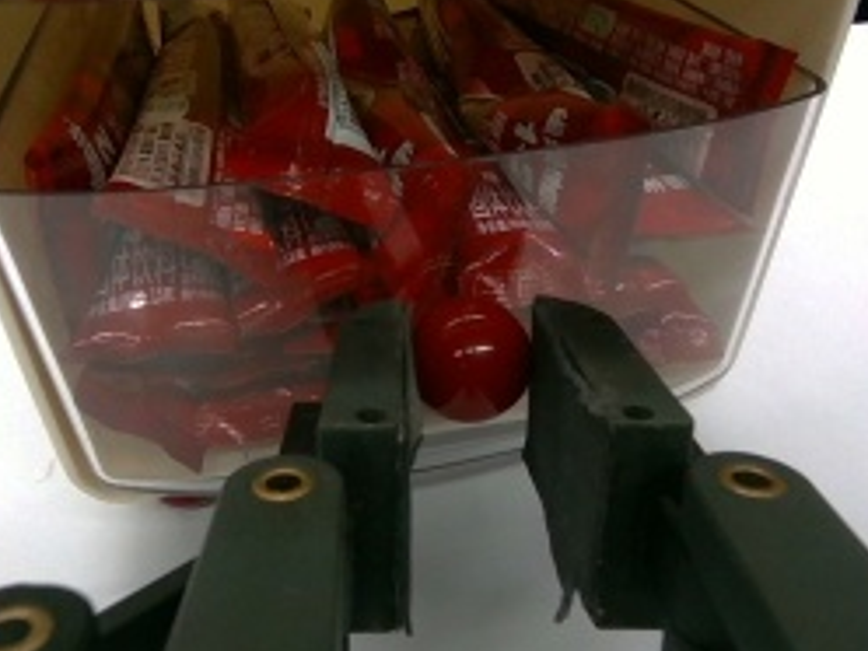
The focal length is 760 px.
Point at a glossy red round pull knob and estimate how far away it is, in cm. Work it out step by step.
Pixel: (467, 362)
Endpoints: (470, 295), (470, 421)
Apparent size = 421 - 295 = 126 px
Physical size ≈ 1.5 cm
Depth = focal length * physical size / apparent size = 760 * 1.5 / 126 = 9.0 cm
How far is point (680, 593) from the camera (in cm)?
7.3
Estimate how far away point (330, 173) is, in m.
0.09
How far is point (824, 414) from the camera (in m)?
0.17
